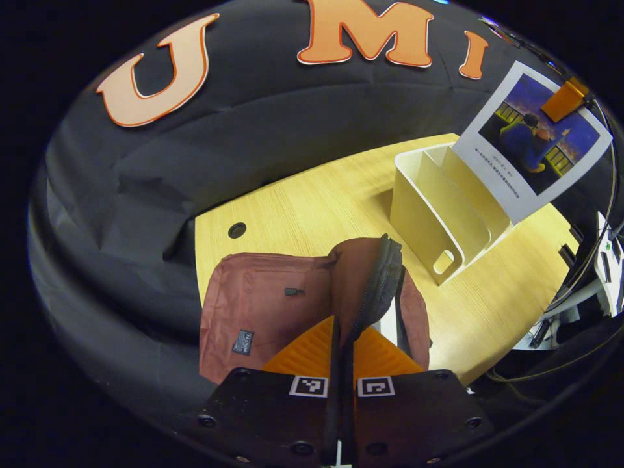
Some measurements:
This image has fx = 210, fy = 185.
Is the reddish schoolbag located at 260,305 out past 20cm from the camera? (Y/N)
Y
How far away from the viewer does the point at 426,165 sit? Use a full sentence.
The range from the camera to the point at 426,165 is 35.6cm.
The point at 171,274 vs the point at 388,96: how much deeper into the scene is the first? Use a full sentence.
The depth offset of the point at 171,274 relative to the point at 388,96 is 7.1cm.
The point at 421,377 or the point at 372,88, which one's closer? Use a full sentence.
The point at 372,88 and the point at 421,377 differ in depth, and the closer of them is the point at 421,377.
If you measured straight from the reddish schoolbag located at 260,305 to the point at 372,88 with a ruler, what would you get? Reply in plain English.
Straight-line distance, the reddish schoolbag located at 260,305 to the point at 372,88: 59.8cm.
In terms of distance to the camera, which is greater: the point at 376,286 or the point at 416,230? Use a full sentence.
When the point at 376,286 and the point at 416,230 are compared by camera distance, the farther is the point at 416,230.
